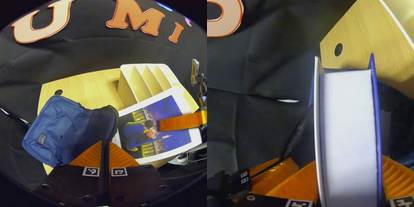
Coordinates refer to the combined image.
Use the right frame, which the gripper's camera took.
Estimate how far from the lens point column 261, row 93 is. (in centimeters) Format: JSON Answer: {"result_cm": 84.4}
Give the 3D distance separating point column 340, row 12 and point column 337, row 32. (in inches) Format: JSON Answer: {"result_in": 4.0}
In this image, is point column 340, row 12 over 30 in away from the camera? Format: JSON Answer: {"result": false}
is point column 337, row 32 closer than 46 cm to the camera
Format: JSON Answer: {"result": false}
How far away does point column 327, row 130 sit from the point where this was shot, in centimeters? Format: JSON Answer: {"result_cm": 10.3}
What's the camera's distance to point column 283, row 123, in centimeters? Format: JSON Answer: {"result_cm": 86.4}
